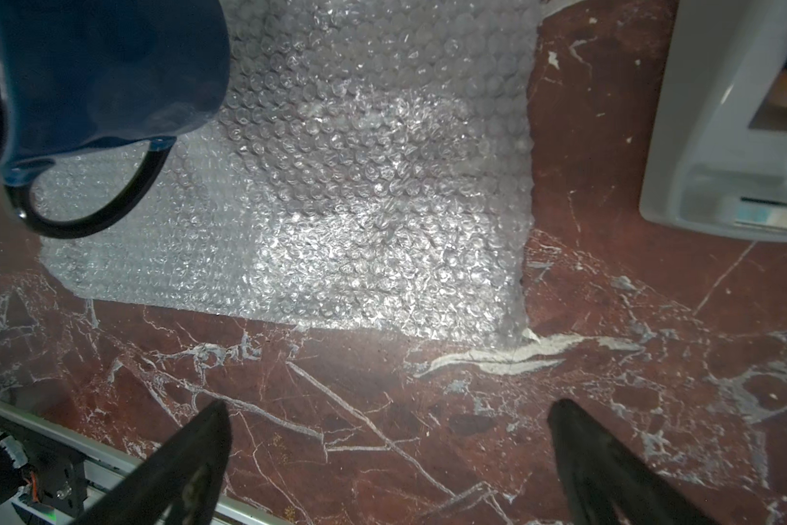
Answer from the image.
Operator: Would the dark blue mug at <82, 37> survive a crop that discards everything to the right of the gripper?
Robot: yes
Operator: Pulling the dark blue mug at <82, 37> toward the side edge of the photo it's closest to: left or right?
Robot: left
